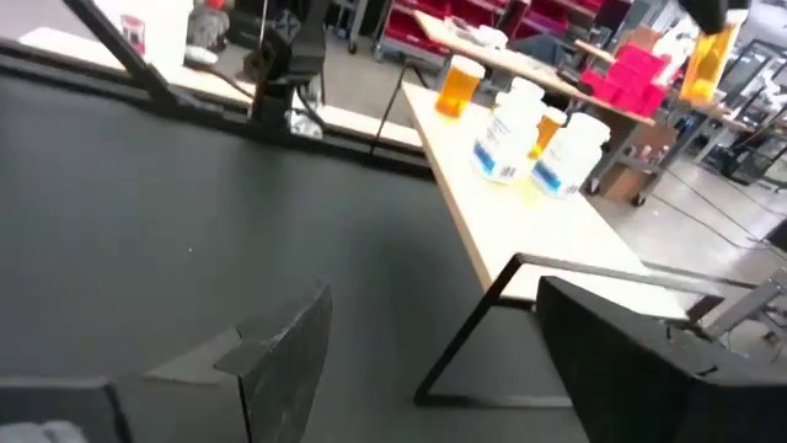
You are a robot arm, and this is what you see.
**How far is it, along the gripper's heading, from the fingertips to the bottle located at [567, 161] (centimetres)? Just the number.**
32.0

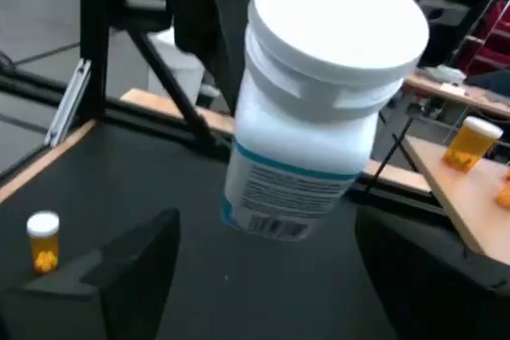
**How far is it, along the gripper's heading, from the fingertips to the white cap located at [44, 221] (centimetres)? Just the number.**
17.1

